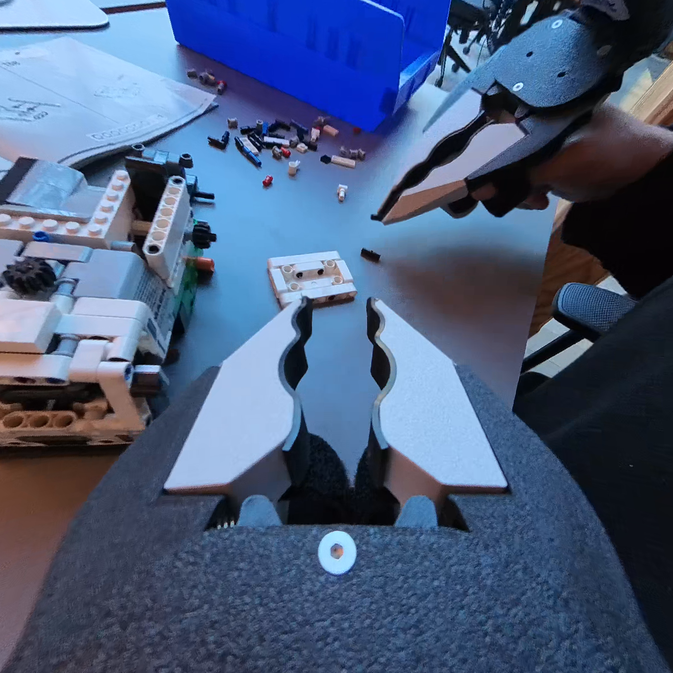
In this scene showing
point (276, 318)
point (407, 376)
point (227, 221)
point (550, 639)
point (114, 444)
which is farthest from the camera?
point (227, 221)

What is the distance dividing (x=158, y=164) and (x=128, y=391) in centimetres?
11.0

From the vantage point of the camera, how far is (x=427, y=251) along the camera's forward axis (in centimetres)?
27.2

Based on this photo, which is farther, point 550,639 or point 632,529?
point 632,529

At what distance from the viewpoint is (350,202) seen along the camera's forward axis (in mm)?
287

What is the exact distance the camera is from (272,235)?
0.243 metres

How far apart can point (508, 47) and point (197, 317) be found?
26.9cm

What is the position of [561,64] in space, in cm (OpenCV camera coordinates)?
(13.4, -16.1, 18.2)

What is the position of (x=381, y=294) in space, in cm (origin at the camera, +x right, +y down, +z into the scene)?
(3.4, -3.2, 23.4)

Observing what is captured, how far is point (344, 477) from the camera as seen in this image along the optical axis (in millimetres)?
159

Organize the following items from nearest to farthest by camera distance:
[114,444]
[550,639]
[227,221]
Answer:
[550,639]
[114,444]
[227,221]

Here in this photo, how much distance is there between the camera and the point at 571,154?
215 mm

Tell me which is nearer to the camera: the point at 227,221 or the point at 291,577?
the point at 291,577

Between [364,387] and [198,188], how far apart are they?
208 mm

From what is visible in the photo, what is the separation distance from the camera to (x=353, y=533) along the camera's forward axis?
0.170 ft

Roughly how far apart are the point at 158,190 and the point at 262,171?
0.483 ft

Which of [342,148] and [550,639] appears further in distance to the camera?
[342,148]

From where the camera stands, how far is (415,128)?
15.62 inches

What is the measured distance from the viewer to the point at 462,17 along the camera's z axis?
2.322m

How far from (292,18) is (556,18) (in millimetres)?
243

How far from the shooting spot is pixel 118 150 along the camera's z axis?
0.246 m

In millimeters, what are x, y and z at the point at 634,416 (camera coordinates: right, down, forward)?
(166, 45, 171)

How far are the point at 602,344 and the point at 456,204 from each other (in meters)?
0.152
